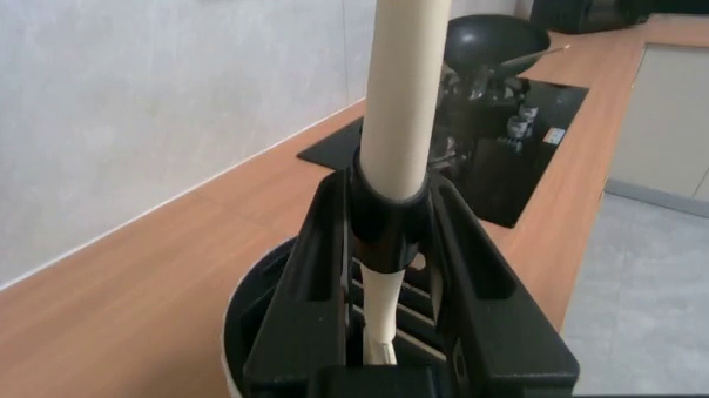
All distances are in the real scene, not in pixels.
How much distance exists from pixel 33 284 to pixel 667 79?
2.23 meters

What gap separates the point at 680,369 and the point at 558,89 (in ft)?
3.31

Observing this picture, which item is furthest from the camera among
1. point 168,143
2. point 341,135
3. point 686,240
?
point 686,240

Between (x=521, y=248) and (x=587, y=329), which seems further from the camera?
(x=587, y=329)

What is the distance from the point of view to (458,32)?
3.354ft

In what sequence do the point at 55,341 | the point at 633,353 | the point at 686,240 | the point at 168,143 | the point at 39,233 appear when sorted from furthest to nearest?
the point at 686,240 → the point at 633,353 → the point at 168,143 → the point at 39,233 → the point at 55,341

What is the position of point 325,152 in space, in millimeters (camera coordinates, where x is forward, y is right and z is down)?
(798, -60, -97)

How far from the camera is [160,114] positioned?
0.62 m

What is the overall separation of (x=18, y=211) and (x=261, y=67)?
0.47 m

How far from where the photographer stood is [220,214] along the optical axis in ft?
1.98

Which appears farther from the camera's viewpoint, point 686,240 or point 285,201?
point 686,240

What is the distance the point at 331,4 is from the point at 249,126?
1.165ft

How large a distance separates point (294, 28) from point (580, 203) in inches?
25.74

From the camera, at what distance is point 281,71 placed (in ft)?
2.68

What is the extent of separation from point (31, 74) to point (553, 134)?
0.93 meters

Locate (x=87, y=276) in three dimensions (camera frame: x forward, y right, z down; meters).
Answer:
(0.489, -0.348, 0.101)

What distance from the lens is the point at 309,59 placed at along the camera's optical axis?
2.892 feet

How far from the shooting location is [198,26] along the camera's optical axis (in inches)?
24.60

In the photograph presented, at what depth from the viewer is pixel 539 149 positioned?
2.598 feet

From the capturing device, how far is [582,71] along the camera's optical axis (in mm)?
1261

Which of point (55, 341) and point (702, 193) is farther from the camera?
point (702, 193)

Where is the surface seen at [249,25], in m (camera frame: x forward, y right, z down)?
(0.708, -0.195, -0.323)

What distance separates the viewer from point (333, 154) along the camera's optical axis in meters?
0.79
